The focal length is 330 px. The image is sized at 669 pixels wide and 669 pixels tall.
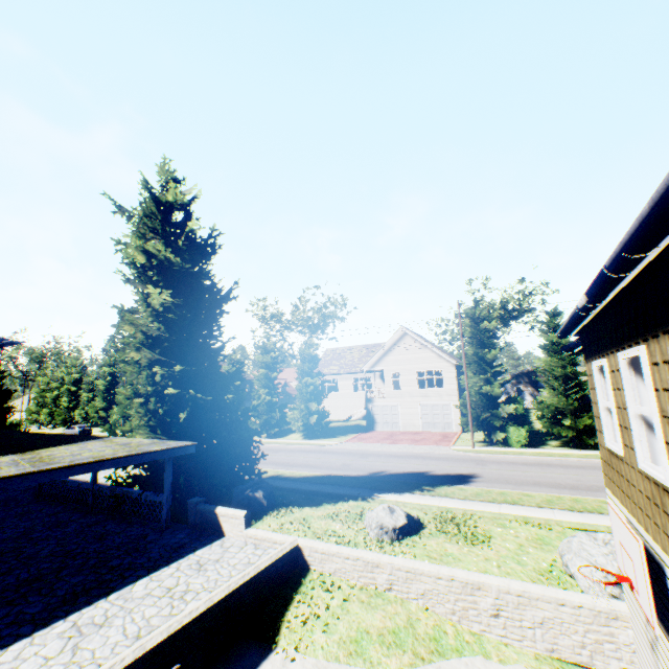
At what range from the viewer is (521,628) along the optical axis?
7270 mm

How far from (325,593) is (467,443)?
23540 millimetres

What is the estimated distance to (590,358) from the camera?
6941 mm

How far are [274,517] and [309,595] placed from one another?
14.9 ft

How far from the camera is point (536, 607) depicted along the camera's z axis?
719cm

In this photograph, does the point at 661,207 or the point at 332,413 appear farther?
the point at 332,413

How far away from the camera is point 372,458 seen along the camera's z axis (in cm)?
2403

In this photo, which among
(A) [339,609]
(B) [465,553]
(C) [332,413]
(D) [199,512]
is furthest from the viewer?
(C) [332,413]

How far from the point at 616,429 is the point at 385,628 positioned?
665cm

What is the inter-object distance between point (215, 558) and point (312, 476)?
9.57 metres

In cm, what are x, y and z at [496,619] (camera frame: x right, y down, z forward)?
(362, 639, 751)

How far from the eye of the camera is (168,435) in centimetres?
1413

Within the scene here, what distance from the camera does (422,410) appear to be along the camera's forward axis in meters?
35.3

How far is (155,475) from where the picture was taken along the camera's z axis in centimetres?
1355

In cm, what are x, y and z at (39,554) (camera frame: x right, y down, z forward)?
(-932, 694, 1055)

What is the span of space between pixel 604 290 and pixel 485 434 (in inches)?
1014

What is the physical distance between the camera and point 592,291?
13.8 ft

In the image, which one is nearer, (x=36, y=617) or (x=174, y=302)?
(x=36, y=617)

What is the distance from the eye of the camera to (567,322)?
635 cm

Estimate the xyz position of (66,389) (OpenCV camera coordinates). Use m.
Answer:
(-47.24, 9.67, 58.94)

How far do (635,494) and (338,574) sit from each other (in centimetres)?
752

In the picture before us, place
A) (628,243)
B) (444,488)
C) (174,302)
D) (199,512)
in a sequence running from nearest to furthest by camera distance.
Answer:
1. (628,243)
2. (199,512)
3. (174,302)
4. (444,488)
